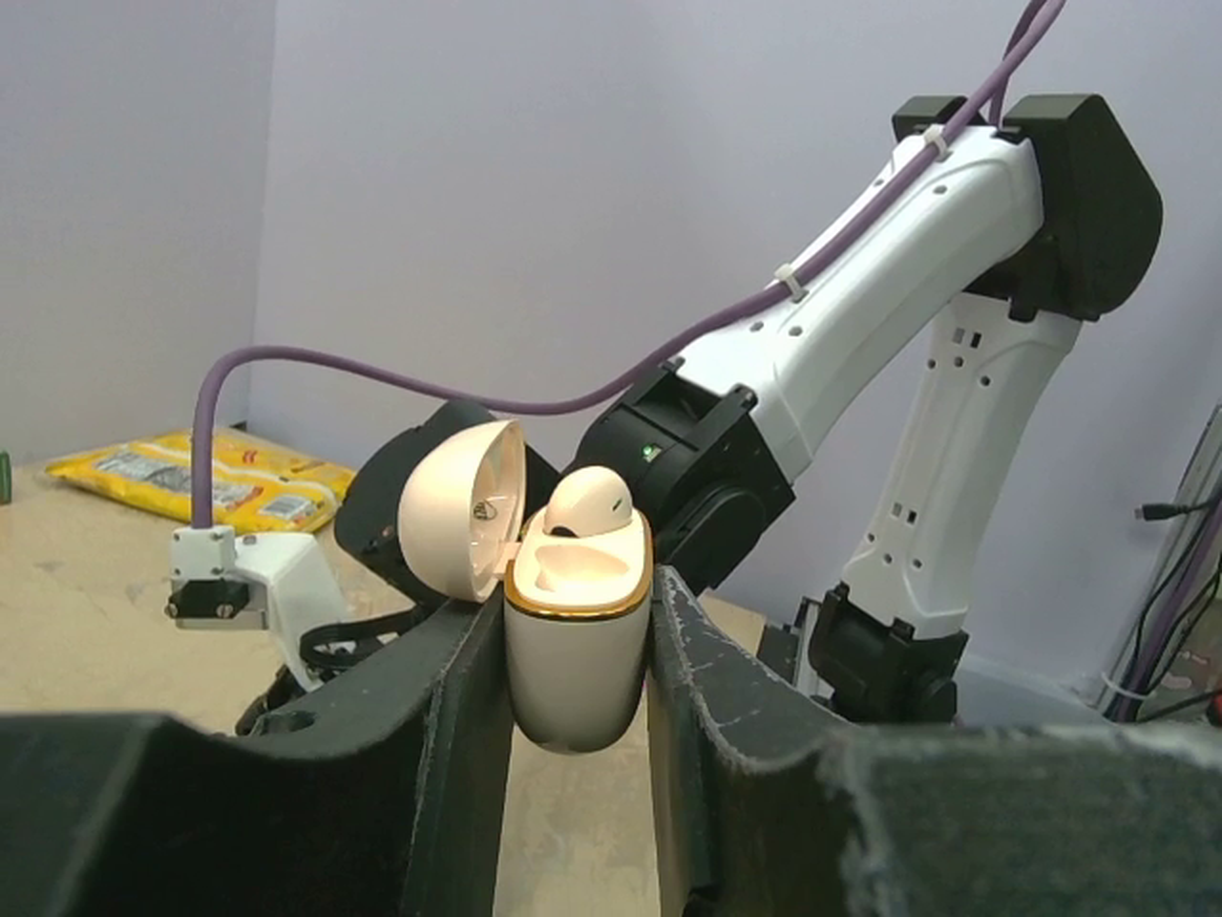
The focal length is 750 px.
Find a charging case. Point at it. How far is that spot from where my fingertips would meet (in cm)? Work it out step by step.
Where the fingertips would meet: at (581, 588), depth ≈ 14.8 cm
Charging case: at (579, 593), depth ≈ 11.3 cm
Forward = object depth − fingertip depth = 11.3 − 14.8 = -3.5 cm
Right of the fingertips ≈ 0.2 cm
Down from the fingertips ≈ -0.5 cm
Distance = √(forward² + right² + down²) = √((-3.5)² + 0.2² + (-0.5)²) = 3.5 cm
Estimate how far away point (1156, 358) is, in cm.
64.8
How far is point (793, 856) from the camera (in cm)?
4.1
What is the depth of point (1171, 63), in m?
0.599
